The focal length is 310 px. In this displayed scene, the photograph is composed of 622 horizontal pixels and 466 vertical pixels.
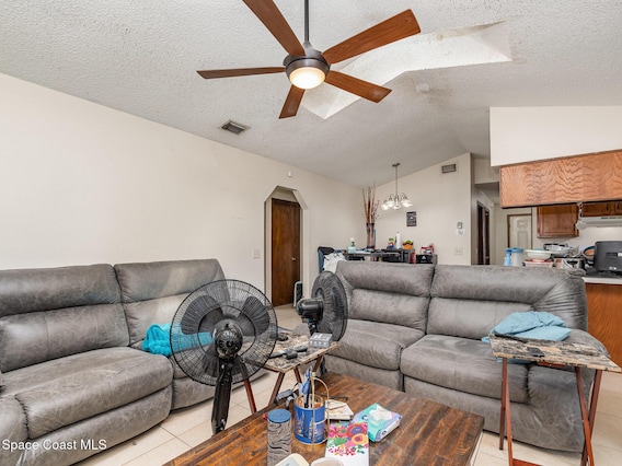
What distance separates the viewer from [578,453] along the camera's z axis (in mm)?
1816

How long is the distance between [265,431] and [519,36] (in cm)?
287

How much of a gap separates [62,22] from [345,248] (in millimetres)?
5041

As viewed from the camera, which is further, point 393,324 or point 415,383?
point 393,324

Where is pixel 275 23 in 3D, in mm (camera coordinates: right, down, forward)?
(-167, -981, 1445)

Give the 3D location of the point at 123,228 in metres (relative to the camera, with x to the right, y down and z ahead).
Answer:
(-1.77, -0.04, 2.88)

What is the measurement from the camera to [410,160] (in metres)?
5.54

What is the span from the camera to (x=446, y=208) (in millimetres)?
5865

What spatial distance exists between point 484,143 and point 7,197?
229 inches

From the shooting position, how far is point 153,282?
2.70 meters

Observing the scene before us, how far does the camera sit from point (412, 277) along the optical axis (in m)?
2.87

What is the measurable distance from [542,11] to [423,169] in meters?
4.36

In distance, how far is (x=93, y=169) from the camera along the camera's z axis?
270 centimetres

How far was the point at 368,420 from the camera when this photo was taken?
4.31ft

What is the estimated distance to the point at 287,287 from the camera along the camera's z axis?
5.73 meters

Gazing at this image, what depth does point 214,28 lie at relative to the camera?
2.10 meters

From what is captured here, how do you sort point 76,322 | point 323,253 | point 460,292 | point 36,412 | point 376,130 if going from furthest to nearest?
point 323,253, point 376,130, point 460,292, point 76,322, point 36,412

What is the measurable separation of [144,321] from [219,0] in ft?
7.83

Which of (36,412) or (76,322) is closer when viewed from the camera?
(36,412)

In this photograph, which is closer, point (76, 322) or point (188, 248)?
point (76, 322)

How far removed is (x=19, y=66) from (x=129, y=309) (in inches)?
76.5

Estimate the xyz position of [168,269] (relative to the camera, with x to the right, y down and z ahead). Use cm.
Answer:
(-132, 34, 284)

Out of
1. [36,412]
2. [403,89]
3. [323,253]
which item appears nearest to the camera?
[36,412]
